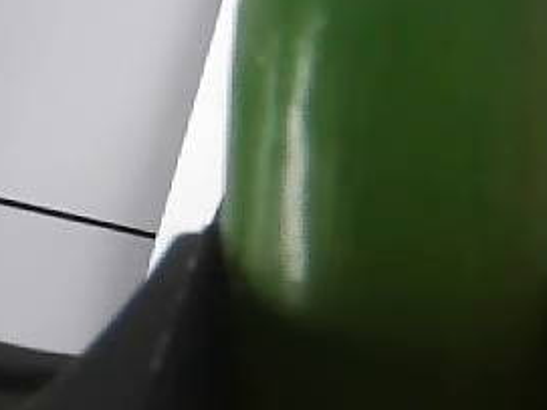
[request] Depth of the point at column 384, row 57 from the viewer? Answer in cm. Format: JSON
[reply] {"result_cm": 9.3}
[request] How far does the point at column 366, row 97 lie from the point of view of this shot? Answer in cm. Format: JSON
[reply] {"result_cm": 9.4}
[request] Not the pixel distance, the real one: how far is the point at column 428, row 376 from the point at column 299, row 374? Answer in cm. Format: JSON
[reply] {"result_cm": 1.2}
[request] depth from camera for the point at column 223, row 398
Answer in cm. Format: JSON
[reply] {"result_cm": 10.5}
